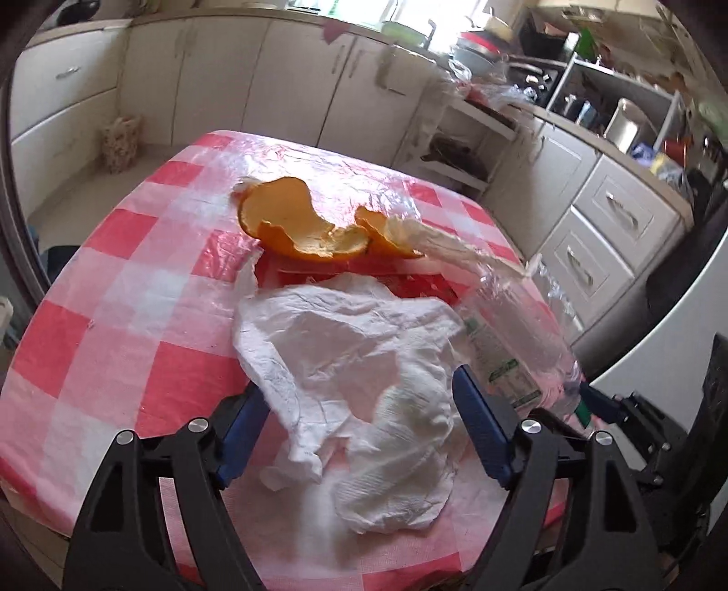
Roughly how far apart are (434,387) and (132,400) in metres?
0.155

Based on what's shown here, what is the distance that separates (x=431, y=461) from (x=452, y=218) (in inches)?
13.41

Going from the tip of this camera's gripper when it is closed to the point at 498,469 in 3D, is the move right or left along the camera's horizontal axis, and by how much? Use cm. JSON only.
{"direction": "right", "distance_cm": 4.1}

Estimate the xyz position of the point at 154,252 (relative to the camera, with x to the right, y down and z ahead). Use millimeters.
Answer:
(-152, -31, 162)

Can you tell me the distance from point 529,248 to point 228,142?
952 mm

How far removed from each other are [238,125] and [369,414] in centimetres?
131.8

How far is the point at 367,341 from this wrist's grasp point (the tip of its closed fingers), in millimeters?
20

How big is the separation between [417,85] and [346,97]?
0.304 meters

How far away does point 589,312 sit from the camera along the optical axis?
1.951 feet

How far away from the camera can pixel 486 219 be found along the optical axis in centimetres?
44.0

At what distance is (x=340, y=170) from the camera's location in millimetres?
363

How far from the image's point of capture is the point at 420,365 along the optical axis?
0.142 m

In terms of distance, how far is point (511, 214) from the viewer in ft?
3.142

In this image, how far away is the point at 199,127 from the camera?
0.958 metres

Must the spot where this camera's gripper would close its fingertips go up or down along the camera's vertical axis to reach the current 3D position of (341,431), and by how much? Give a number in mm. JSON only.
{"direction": "down", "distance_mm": 34}

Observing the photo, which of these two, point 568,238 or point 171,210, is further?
point 568,238

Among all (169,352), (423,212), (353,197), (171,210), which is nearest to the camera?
(169,352)

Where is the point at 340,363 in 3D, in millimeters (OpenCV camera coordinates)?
(-12, 36, 145)

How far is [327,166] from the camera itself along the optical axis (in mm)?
361

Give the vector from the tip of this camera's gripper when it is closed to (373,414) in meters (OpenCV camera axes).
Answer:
(0.006, 0.028, 0.006)

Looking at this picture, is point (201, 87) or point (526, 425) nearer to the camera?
point (526, 425)

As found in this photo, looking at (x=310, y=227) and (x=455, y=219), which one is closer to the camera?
(x=310, y=227)

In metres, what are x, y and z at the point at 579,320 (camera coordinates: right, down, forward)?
(0.625, 0.072, 0.626)

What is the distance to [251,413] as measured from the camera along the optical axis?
88mm

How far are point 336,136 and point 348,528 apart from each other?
51.31 inches

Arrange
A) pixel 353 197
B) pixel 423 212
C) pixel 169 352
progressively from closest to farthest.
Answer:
pixel 169 352, pixel 353 197, pixel 423 212

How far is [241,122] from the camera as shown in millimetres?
991
